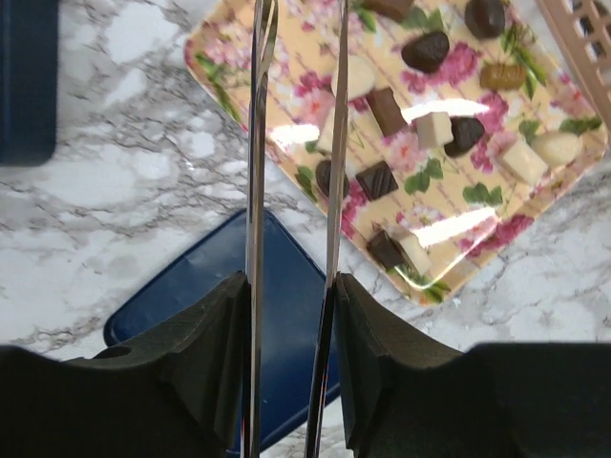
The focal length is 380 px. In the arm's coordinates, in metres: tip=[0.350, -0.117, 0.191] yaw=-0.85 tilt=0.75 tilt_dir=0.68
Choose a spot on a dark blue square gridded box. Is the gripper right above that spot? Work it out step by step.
Dark blue square gridded box: pixel (29, 21)
Where the gripper would land: (293, 229)
Gap right in the picture: about -0.183 m
Gap up in the picture: about 0.150 m
Picture right, in the arm's axes = (cos(yaw), sin(yaw)) = (cos(-0.85), sin(-0.85)) = (0.660, -0.751)
Picture up, in the arm's axes = (-sin(yaw), cos(yaw)) = (0.751, 0.660)
Move = gap right * picture right + gap up * picture up = -0.183 * (0.660, -0.751) + 0.150 * (0.751, 0.660) = (-0.008, 0.236) m
Goal = tip + move = (0.350, -0.117) + (-0.008, 0.236) = (0.342, 0.119) m
Distance to move = sqrt((-0.008)^2 + 0.236^2) = 0.236 m
Lined up (within 0.02 m)? 0.236 >= 0.02, so no
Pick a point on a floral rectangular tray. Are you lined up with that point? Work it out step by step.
Floral rectangular tray: pixel (463, 205)
Where the gripper would land: (293, 229)
Gap right in the picture: about 0.145 m
Gap up in the picture: about 0.020 m
Picture right, in the arm's axes = (cos(yaw), sin(yaw)) = (cos(-0.85), sin(-0.85)) = (0.660, -0.751)
Picture up, in the arm's axes = (-sin(yaw), cos(yaw)) = (0.751, 0.660)
Move = gap right * picture right + gap up * picture up = 0.145 * (0.660, -0.751) + 0.020 * (0.751, 0.660) = (0.111, -0.096) m
Goal = tip + move = (0.350, -0.117) + (0.111, -0.096) = (0.461, -0.213) m
Distance to move = sqrt(0.111^2 + (-0.096)^2) = 0.147 m
Lined up (within 0.02 m)? 0.147 >= 0.02, so no
